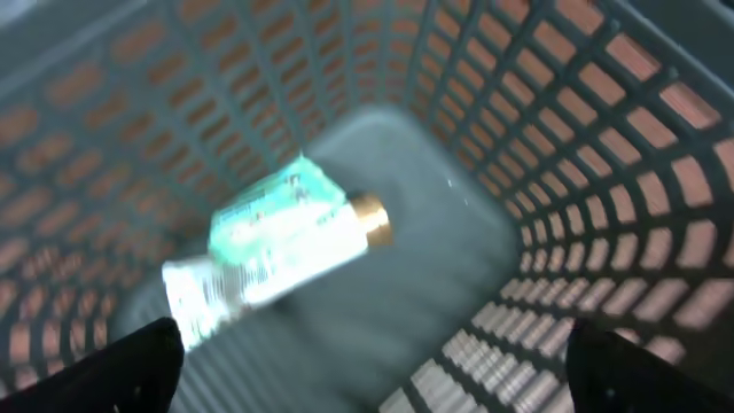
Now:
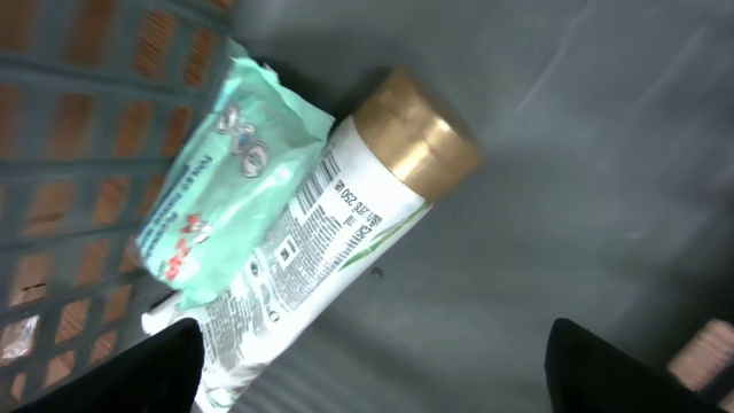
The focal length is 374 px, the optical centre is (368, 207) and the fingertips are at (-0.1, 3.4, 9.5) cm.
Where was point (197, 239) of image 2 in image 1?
[258, 224]
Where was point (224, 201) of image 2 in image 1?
[280, 211]
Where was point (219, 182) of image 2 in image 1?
[281, 202]
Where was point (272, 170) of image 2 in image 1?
[312, 206]
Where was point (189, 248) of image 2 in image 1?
[252, 226]
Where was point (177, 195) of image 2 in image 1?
[254, 199]
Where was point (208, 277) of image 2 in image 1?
[247, 247]
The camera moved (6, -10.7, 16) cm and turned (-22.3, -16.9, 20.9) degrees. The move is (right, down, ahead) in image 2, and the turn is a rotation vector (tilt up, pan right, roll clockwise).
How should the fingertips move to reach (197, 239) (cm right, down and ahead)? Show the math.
Same point in image 1: (258, 224)
Lens distortion: small
With the camera's turn undone = (258, 224) rotated by (22.3, 16.9, -20.9) degrees = (354, 97)
Disparity in x = 354 − 197 = 157 px
Pixels from centre = 354 − 368 = -14 px
Depth = (focal length × move right − pixels from centre × move ahead) ÷ disparity = (374 × 6 − (-14) × 16) ÷ 157 = (2244 − (-224)) ÷ 157 = 2468 ÷ 157 = 15.7 cm
Right of the camera = (x − centre x) × depth ÷ focal length = (197 − 368) × 15.7 ÷ 374 = -7.2 cm
Down from the camera = (y − centre y) × depth ÷ focal length = (239 − 207) × 15.7 ÷ 374 = 1.3 cm
Offset = (right, down, depth) − fingertips = (-7.2, 1.3, 15.7) − (-0.1, 3.4, 9.5) = (-7.1, -2.1, 6.2) cm
If I closed now, would that point be between the fingertips? no
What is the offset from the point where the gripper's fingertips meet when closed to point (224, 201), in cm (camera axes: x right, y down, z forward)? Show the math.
Same point in image 1: (280, 211)
Lens distortion: small
With the camera's turn undone = (280, 211) rotated by (22.3, 16.9, -20.9) degrees = (369, 75)
Disparity in x = 369 − 224 = 145 px
Pixels from centre = 369 − 368 = 1 px
Depth = (focal length × move right − pixels from centre × move ahead) ÷ disparity = (374 × 6 − 1 × 16) ÷ 145 = (2244 − 16) ÷ 145 = 2228 ÷ 145 = 15.4 cm
Right of the camera = (x − centre x) × depth ÷ focal length = (224 − 368) × 15.4 ÷ 374 = -5.9 cm
Down from the camera = (y − centre y) × depth ÷ focal length = (201 − 207) × 15.4 ÷ 374 = -0.2 cm
Offset = (right, down, depth) − fingertips = (-5.9, -0.2, 15.4) − (-0.1, 3.4, 9.5) = (-5.8, -3.6, 5.9) cm
If I closed now, would that point be between the fingertips? no
